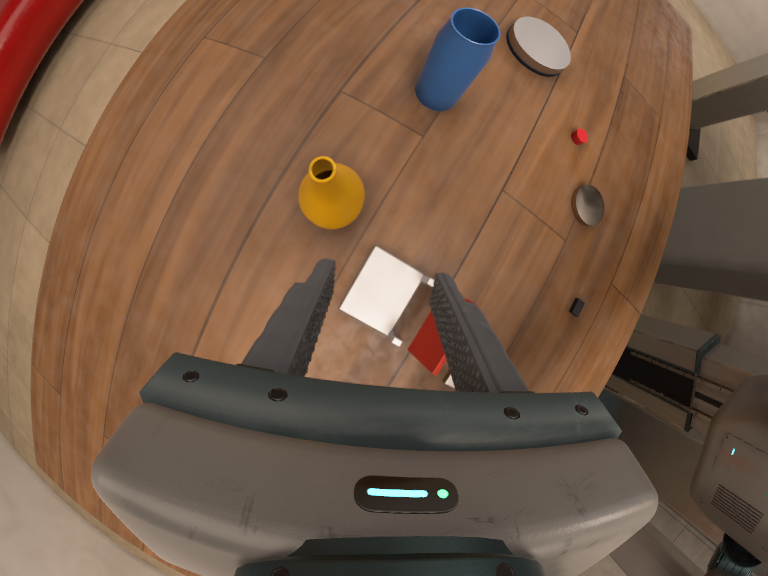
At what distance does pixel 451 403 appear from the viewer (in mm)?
74

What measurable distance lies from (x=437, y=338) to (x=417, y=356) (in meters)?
0.04

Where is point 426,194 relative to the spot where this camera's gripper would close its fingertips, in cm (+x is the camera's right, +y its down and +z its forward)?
(5.9, -12.7, 21.5)

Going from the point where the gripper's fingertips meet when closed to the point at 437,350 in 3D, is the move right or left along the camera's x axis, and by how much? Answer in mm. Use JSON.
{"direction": "right", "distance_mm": 61}

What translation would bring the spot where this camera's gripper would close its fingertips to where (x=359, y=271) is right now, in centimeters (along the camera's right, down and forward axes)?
(-3.2, -1.8, 20.7)

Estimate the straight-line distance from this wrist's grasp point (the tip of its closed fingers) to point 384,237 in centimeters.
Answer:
22.5

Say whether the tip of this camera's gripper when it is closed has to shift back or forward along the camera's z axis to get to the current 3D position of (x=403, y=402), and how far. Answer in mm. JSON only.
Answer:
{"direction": "back", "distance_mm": 135}

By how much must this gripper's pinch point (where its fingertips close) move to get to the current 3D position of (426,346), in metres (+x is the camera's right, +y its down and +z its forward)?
(0.050, 0.073, 0.158)

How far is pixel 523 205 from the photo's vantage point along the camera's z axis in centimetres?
43.9

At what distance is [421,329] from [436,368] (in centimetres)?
6.4

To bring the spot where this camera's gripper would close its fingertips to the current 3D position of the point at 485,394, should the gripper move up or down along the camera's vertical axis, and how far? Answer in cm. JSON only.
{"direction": "down", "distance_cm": 3.2}

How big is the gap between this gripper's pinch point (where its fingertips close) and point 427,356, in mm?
178

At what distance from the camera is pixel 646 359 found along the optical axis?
642 mm

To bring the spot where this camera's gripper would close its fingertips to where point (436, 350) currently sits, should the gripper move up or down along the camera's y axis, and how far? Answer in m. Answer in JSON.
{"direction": "down", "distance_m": 0.074}

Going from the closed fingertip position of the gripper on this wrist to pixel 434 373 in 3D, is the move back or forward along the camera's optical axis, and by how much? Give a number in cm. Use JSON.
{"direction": "forward", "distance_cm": 13.0}

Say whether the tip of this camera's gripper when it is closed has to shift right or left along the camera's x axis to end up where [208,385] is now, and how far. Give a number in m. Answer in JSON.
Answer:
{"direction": "left", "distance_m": 0.043}

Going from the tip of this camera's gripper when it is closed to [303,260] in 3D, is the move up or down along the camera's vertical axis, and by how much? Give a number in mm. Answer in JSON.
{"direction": "up", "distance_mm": 34}

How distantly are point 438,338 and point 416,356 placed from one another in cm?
3.8

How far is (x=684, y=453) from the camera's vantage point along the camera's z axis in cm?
64.2

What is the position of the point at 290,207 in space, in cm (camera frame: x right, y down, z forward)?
(-12.7, -10.9, 40.6)
